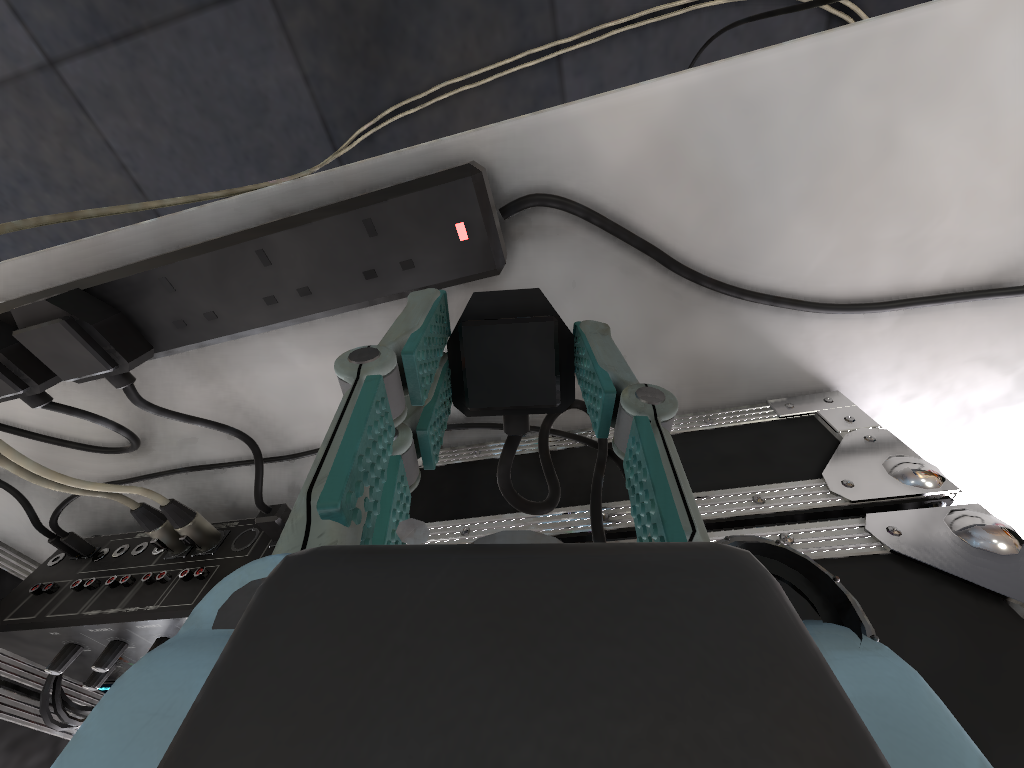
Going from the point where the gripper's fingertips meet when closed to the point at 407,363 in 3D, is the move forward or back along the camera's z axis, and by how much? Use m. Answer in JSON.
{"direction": "back", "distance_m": 0.035}

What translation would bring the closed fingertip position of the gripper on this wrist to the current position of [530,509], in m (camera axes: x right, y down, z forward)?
(0.008, 0.063, 0.031)

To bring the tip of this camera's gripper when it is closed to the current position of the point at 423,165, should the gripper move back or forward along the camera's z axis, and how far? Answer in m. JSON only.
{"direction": "forward", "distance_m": 0.065}

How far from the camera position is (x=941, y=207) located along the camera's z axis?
0.665 ft

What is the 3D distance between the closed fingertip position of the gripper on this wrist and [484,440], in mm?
187

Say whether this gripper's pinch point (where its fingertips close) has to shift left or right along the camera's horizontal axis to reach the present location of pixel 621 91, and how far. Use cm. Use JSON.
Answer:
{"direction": "right", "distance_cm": 5.3}

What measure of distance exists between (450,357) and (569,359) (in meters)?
0.045

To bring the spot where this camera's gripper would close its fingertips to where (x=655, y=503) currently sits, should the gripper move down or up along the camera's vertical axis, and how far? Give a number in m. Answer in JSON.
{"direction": "down", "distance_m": 0.030}

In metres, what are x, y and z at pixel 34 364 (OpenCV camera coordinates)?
(-0.294, -0.012, 0.227)

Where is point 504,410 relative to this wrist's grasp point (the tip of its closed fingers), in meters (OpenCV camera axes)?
(-0.003, 0.017, 0.013)

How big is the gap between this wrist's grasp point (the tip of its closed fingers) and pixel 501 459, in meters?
0.045

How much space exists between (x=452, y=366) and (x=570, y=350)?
0.045 m

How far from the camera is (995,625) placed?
15.4 centimetres

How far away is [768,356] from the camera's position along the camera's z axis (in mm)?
258

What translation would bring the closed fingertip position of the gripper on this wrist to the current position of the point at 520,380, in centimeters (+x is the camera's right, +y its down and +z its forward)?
(0.3, 0.6, 0.3)

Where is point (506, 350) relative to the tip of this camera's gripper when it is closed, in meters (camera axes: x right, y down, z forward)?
(-0.002, -0.005, 0.001)

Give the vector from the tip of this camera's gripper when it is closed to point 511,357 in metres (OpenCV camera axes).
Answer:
(0.000, -0.003, 0.001)

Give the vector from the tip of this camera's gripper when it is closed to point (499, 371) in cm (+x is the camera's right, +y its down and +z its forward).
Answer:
(-0.5, 0.2, 0.3)

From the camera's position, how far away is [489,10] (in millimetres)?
686

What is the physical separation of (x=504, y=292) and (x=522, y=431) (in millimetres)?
55
